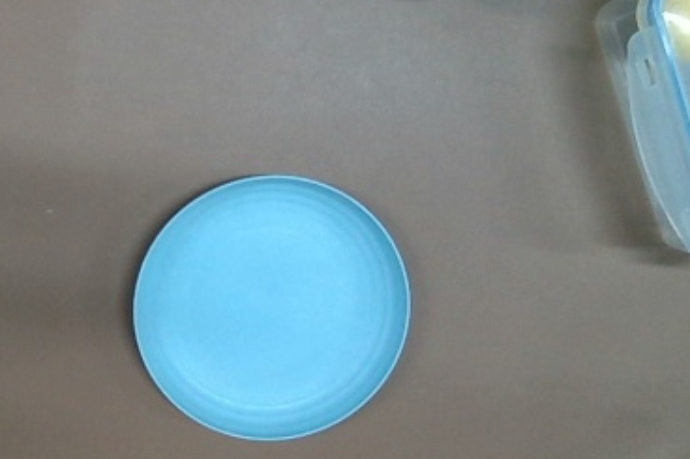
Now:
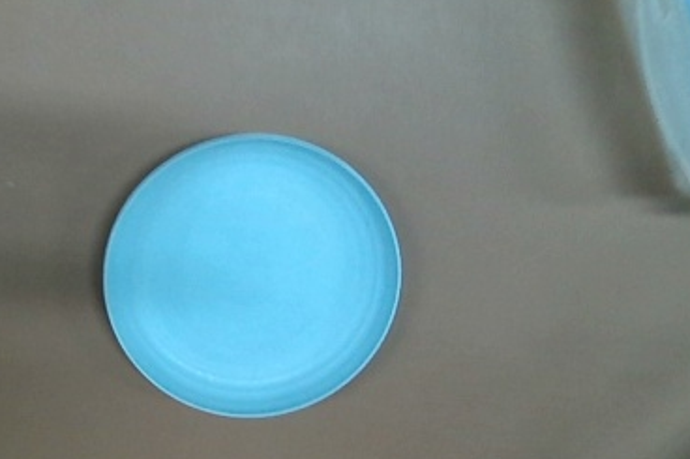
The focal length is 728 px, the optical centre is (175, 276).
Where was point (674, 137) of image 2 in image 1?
[660, 193]
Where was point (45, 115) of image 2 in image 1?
[87, 150]
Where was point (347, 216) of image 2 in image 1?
[361, 254]
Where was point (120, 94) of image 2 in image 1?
[157, 134]
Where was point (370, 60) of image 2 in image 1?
[386, 113]
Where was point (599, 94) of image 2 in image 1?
[592, 152]
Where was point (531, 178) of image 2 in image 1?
[530, 226]
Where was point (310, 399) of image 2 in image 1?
[321, 426]
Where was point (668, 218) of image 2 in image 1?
[655, 267]
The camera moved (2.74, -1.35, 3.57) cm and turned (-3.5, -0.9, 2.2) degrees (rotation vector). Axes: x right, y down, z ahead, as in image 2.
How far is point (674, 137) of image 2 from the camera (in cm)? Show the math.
Same point in image 1: (660, 193)
Lens distortion: small
Without the rotation = (660, 193) rotated by (3.5, 0.9, -2.2) degrees = (677, 127)
Disparity in y = 127 - 137 = -10 px
Pixels from centre = 127 - 276 = -149 px
Depth = (focal length * move down - pixels from centre * move ahead) / disparity = (728 * (-1.35) - (-149) * 3.57) / (-10) = (-982.8 - (-531.93)) / (-10) = -450.87 / (-10) = 45.1 cm
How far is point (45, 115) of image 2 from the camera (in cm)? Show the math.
Same point in image 1: (87, 150)
Lens distortion: small
Without the rotation = (87, 150) rotated by (3.5, 0.9, -2.2) degrees = (92, 107)
Disparity in x = 92 - 45 = 47 px
Pixels from centre = 92 - 175 = -83 px
Depth = (focal length * move right - pixels from centre * move ahead) / disparity = (728 * 2.74 - (-83) * 3.57) / 47 = (1994.72 - (-296.31)) / 47 = 2291.03 / 47 = 48.7 cm
